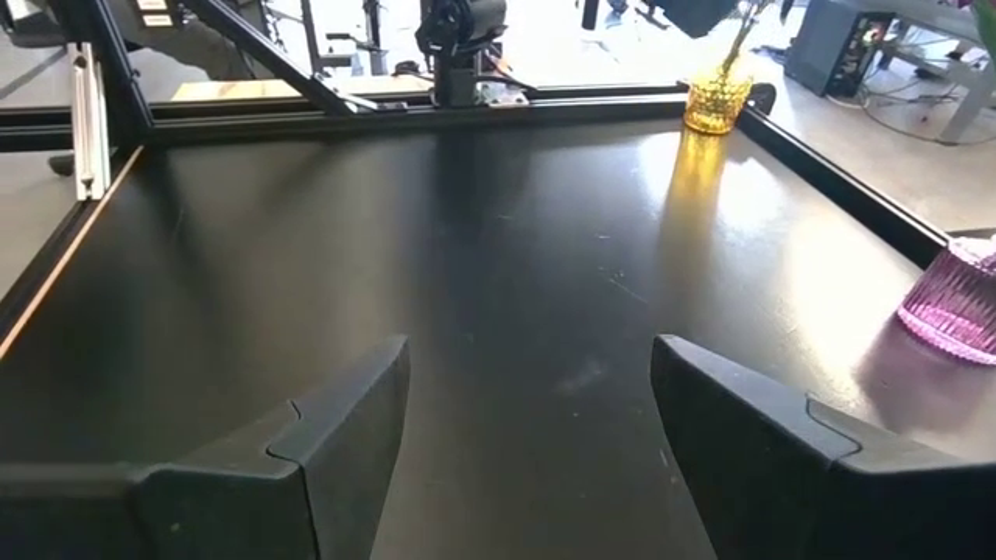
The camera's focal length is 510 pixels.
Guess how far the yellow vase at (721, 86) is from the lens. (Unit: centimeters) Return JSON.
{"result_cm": 59.3}
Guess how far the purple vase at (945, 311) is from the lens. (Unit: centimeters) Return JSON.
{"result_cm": 35.0}
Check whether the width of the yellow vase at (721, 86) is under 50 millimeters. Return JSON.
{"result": false}
